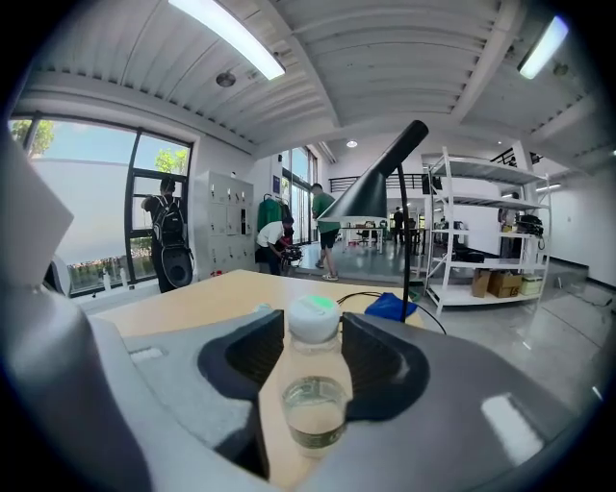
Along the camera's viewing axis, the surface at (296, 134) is 2228 millimetres out.
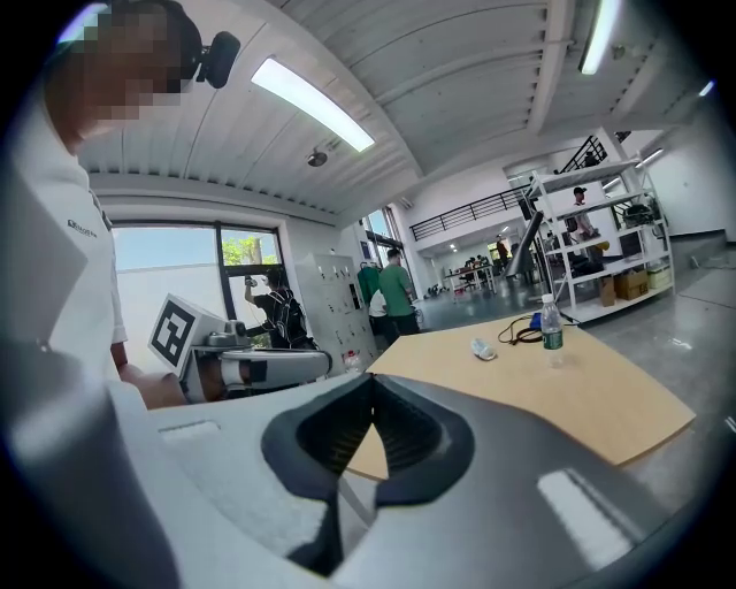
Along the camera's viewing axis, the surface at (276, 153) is 1460 millimetres out.
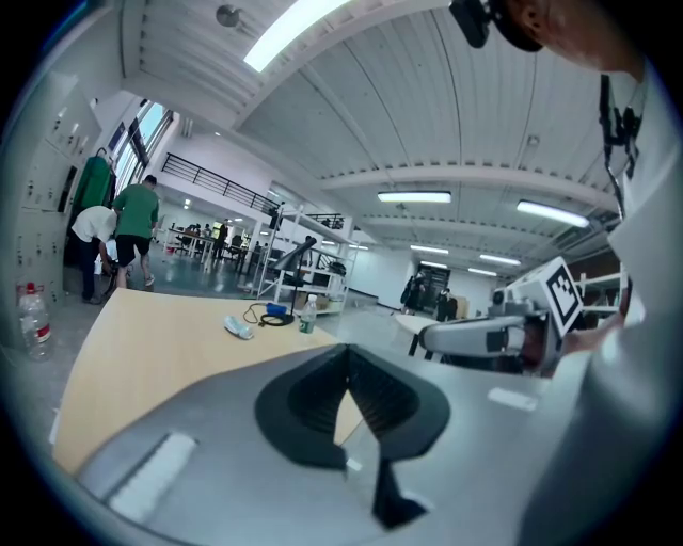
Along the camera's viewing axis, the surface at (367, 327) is 3441 millimetres out.
